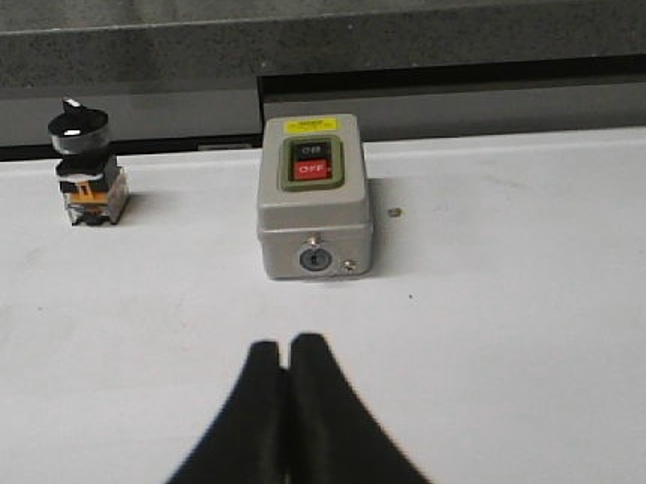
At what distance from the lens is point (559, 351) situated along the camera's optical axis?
0.347 m

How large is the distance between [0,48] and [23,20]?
0.031m

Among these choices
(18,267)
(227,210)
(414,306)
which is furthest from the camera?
(227,210)

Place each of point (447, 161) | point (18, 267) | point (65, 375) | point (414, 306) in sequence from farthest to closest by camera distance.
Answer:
point (447, 161)
point (18, 267)
point (414, 306)
point (65, 375)

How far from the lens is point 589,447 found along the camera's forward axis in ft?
0.998

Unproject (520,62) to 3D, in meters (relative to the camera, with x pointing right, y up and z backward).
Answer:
(0.132, 0.121, -0.497)

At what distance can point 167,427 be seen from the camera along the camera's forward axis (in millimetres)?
320

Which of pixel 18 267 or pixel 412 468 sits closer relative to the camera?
pixel 412 468

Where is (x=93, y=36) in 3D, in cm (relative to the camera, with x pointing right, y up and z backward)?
(-14.8, 13.2, -46.2)

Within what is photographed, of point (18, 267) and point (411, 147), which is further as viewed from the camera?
point (411, 147)

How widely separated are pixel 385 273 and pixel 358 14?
6.74 inches

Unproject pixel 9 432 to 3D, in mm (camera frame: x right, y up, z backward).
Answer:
(-136, -82, -321)

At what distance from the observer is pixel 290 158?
401mm

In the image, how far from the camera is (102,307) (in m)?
0.385

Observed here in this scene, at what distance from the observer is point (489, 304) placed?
37.4 cm

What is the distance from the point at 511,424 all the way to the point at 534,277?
9.9cm

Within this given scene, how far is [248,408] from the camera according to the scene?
0.090 m

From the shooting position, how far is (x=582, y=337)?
35.3 cm

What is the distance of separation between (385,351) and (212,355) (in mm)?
82

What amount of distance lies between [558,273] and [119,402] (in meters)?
0.227

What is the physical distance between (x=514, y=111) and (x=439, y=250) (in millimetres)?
154

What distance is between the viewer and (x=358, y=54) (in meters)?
0.471

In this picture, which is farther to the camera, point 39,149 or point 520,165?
point 39,149
